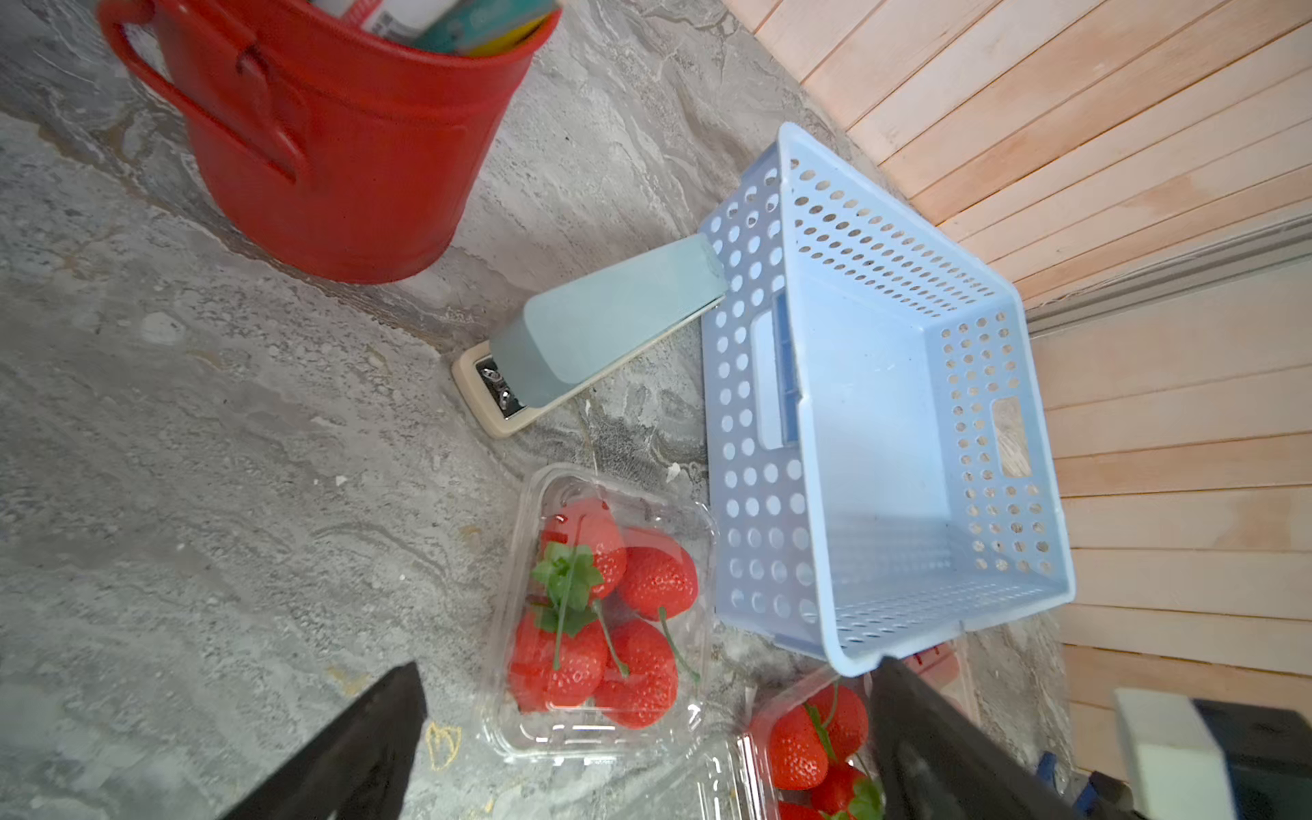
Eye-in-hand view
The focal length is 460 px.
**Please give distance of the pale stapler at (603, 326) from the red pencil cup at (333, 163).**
9.2 centimeters

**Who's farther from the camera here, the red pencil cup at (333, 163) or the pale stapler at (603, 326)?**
the pale stapler

